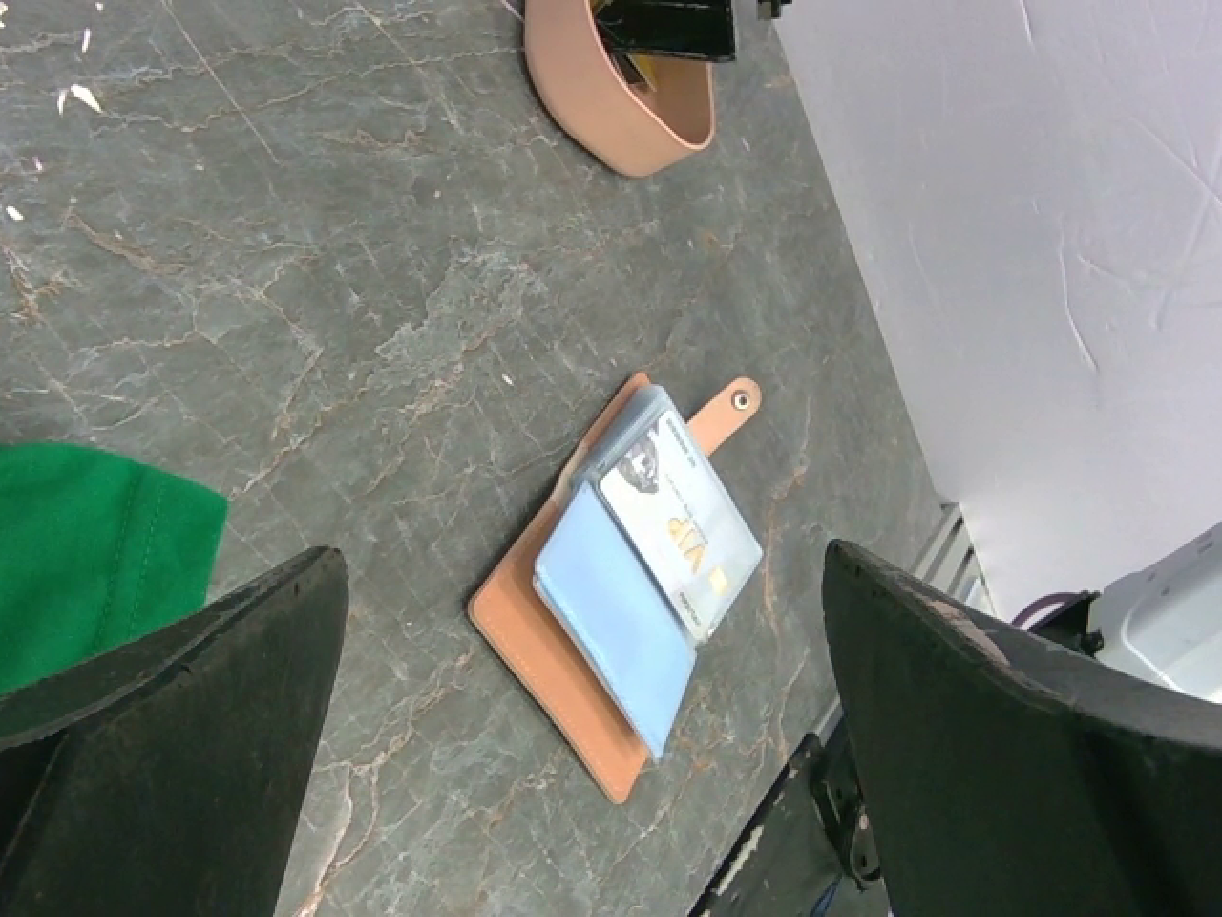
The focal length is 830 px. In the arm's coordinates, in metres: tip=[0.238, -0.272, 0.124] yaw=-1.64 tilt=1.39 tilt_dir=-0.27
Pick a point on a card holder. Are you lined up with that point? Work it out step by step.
Card holder: pixel (508, 612)
Going straight down, the gripper lands at: (259, 650)
Error right in the image: about 0.085 m
Error up in the image: about 0.024 m
Image right, in the arm's axes = (cos(yaw), sin(yaw)) = (cos(-1.64), sin(-1.64)) = (-0.069, -0.998)
Image up, in the arm's axes = (-sin(yaw), cos(yaw)) = (0.998, -0.069)
Move = error right * image right + error up * image up = 0.085 * (-0.069, -0.998) + 0.024 * (0.998, -0.069) = (0.018, -0.086) m
Target = tip + move = (0.238, -0.272) + (0.018, -0.086) = (0.256, -0.358) m
Length of the move = sqrt(0.018^2 + (-0.086)^2) = 0.088 m
Lined up (within 0.02 m)? 0.088 >= 0.02, so no
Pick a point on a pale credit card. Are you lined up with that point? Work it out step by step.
Pale credit card: pixel (665, 497)
Going straight down, the gripper lands at: (259, 650)
Error right in the image: about 0.155 m
Error up in the image: about 0.083 m
Image right, in the arm's axes = (cos(yaw), sin(yaw)) = (cos(-1.64), sin(-1.64)) = (-0.069, -0.998)
Image up, in the arm's axes = (-sin(yaw), cos(yaw)) = (0.998, -0.069)
Move = error right * image right + error up * image up = 0.155 * (-0.069, -0.998) + 0.083 * (0.998, -0.069) = (0.072, -0.160) m
Target = tip + move = (0.238, -0.272) + (0.072, -0.160) = (0.310, -0.432) m
Length of the move = sqrt(0.072^2 + (-0.160)^2) = 0.175 m
Lined up (within 0.02 m)? 0.175 >= 0.02, so no
